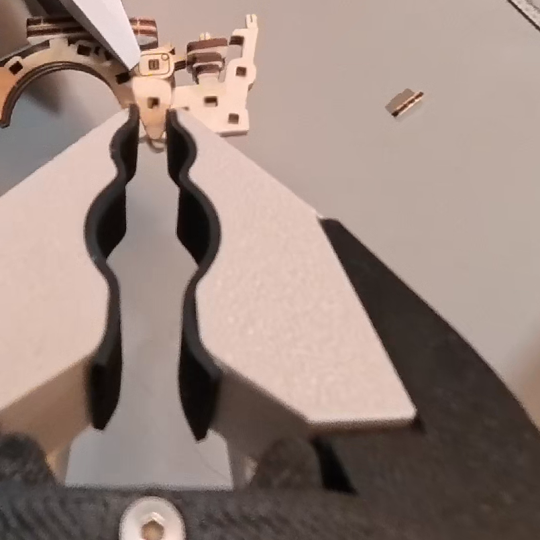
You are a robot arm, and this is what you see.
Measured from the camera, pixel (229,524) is 5.7 cm away.
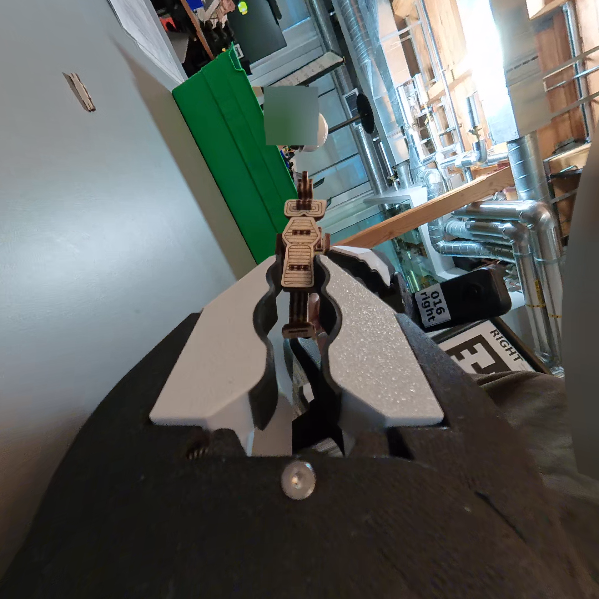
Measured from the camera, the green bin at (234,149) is 39.2 cm away.
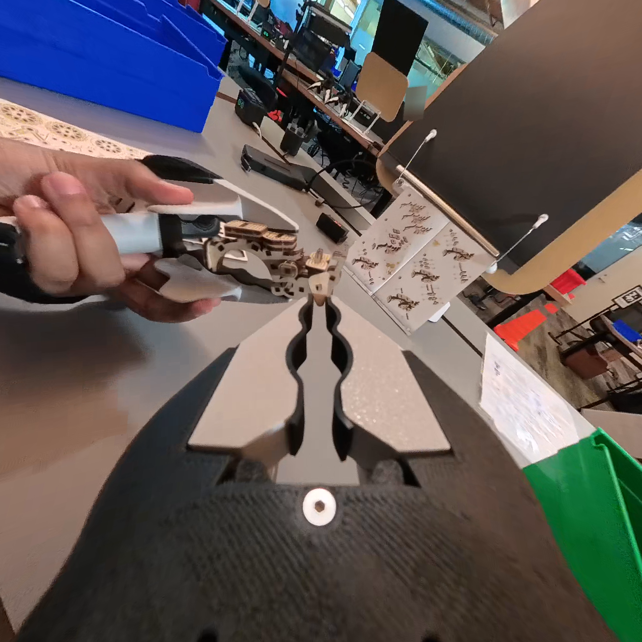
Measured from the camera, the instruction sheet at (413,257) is 42.5 cm away.
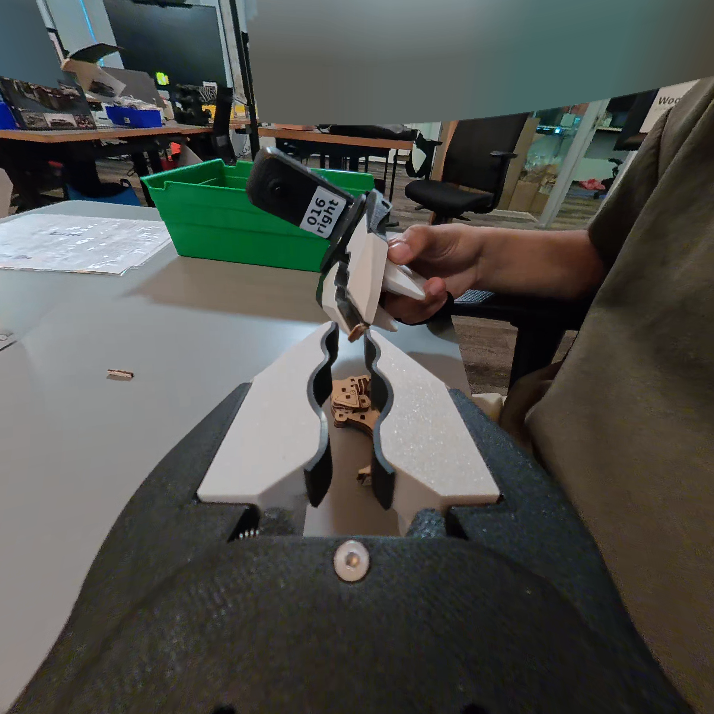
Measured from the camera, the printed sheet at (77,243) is 45.4 cm away.
